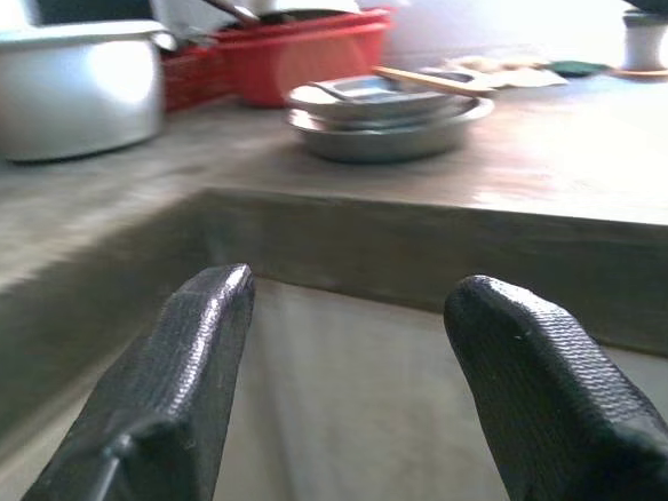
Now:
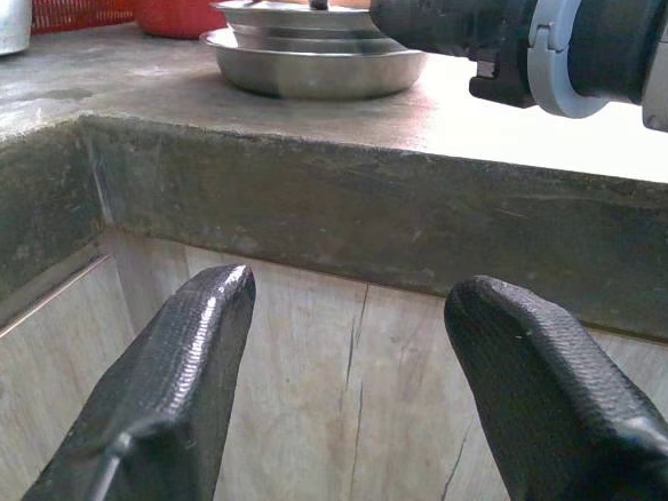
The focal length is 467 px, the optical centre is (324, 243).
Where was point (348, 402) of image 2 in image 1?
[418, 418]
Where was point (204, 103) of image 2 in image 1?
[291, 171]
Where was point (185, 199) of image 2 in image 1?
[277, 247]
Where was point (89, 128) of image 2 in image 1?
[206, 196]
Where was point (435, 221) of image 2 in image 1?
[472, 260]
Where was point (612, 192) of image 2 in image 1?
[610, 233]
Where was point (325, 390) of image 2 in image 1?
[397, 407]
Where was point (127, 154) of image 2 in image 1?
[234, 214]
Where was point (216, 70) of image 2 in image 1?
[300, 141]
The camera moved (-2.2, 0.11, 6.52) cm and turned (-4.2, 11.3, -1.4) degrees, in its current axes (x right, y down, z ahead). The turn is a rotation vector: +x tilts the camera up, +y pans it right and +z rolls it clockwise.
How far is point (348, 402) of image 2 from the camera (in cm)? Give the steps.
In image 1: (418, 418)
Lens distortion: small
With the camera's turn undone = (418, 418) rotated by (4.2, -11.3, 1.4) degrees = (320, 378)
Shift in x = 320 - 348 = -28 px
Pixels from centre = 320 - 324 = -4 px
Depth = (focal length × move right - pixels from centre × move ahead) / shift = (467 × (-2.2) - (-4) × 6.52) / (-28) = (-1027.4 - (-26.08)) / (-28) = -1001.32 / (-28) = 35.8 cm
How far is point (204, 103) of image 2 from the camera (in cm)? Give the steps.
In image 1: (291, 171)
Lens distortion: small
With the camera's turn undone = (291, 171) rotated by (4.2, -11.3, 1.4) degrees = (197, 130)
Shift in y = 130 - 103 = 27 px
Pixels from centre = 130 - 243 = -113 px
Depth = (focal length × move down - pixels from centre × move ahead) / shift = (467 × 0.11 - (-113) × 6.52) / 27 = (51.37 - (-736.76)) / 27 = 788.13 / 27 = 29.2 cm
